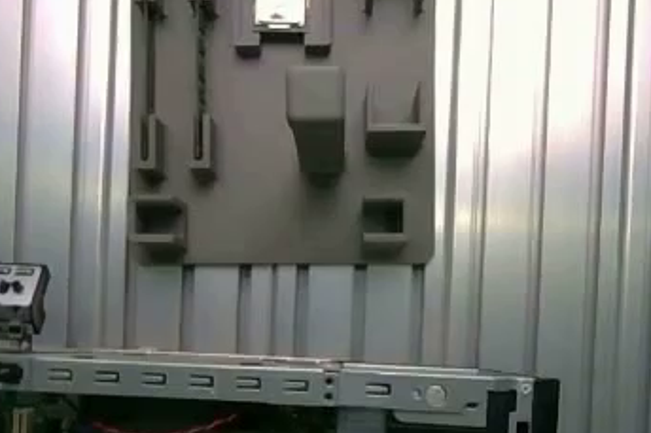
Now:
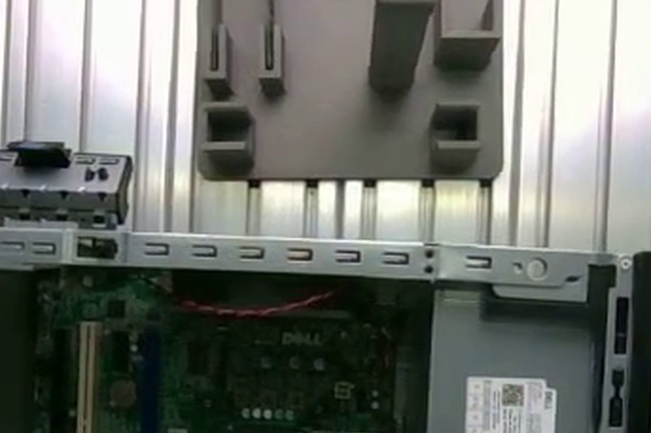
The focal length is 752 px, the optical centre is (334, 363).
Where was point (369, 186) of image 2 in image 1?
[303, 270]
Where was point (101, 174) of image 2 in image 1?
[15, 287]
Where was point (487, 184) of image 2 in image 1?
[419, 268]
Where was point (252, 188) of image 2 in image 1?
[186, 272]
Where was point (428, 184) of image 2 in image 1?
[361, 268]
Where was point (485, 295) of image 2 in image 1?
[387, 418]
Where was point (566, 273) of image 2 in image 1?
[466, 399]
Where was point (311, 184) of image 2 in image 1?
[244, 268]
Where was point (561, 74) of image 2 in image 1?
[492, 158]
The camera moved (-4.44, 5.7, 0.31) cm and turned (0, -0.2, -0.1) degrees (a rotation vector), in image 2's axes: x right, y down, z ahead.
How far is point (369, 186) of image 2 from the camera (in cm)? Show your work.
Match in image 1: (303, 270)
Lens distortion: small
Without the rotation = (303, 270) rotated by (0, 0.2, 0.1) degrees = (306, 270)
Disparity in y = 270 − 186 = 84 px
Pixels from centre = 270 − 363 = -93 px
Depth = (focal length × move down − pixels from centre × move ahead) ÷ disparity = (752 × 5.7 − (-93) × 0.31) ÷ 84 = (4286.4 − (-28.83)) ÷ 84 = 4315.23 ÷ 84 = 51.4 cm
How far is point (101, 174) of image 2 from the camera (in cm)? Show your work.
Match in image 1: (15, 287)
Lens distortion: small
Without the rotation = (15, 287) rotated by (0, 0.2, 0.1) degrees = (18, 287)
Disparity in y = 287 − 174 = 113 px
Pixels from centre = 287 − 363 = -76 px
Depth = (focal length × move down − pixels from centre × move ahead) ÷ disparity = (752 × 5.7 − (-76) × 0.31) ÷ 113 = (4286.4 − (-23.56)) ÷ 113 = 4309.96 ÷ 113 = 38.1 cm
